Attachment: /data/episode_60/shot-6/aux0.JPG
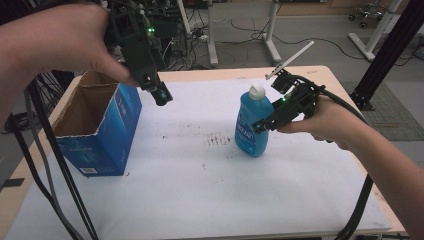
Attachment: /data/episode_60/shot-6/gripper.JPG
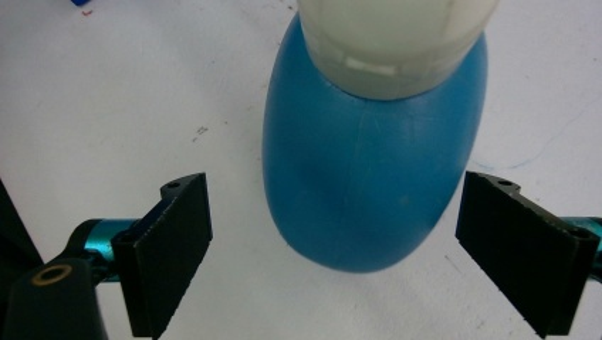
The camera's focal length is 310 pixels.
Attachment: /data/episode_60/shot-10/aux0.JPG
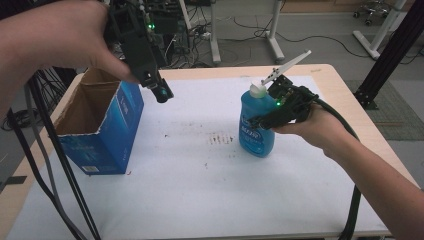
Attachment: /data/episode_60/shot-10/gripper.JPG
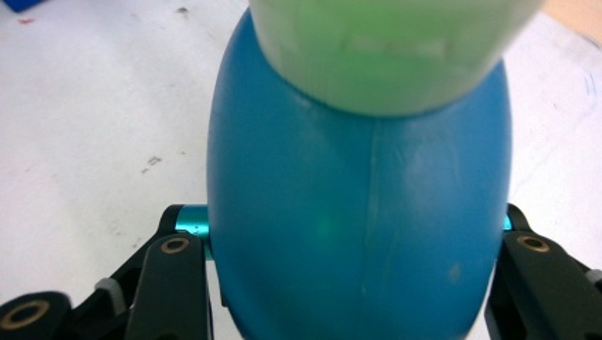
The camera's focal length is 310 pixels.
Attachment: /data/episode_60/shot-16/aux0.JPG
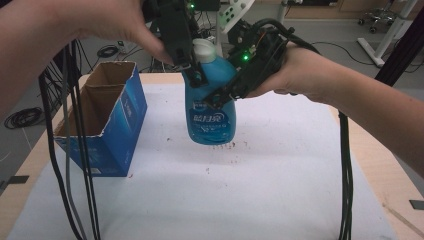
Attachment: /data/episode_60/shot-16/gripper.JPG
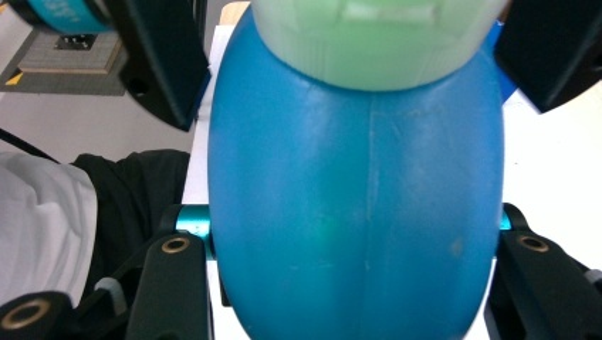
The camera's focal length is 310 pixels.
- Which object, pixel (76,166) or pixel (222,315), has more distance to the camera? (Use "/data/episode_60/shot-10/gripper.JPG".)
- pixel (76,166)
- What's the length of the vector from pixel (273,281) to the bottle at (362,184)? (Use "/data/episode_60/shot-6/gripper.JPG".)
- ~0.146 m
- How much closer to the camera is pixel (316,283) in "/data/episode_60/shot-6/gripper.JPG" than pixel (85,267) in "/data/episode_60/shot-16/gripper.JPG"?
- 0.112 m
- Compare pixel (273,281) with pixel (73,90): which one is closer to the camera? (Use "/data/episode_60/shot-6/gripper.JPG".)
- pixel (273,281)
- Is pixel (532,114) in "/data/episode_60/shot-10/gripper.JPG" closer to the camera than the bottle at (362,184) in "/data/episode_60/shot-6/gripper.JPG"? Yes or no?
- no
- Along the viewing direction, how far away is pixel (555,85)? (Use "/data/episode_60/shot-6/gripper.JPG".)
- ~0.232 m
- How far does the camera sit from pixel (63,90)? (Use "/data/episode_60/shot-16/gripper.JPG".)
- ~1.529 m
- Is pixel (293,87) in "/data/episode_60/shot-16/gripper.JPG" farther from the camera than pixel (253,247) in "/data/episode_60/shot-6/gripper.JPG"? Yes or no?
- no
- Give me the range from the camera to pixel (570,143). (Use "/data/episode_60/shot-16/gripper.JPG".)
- ~0.388 m
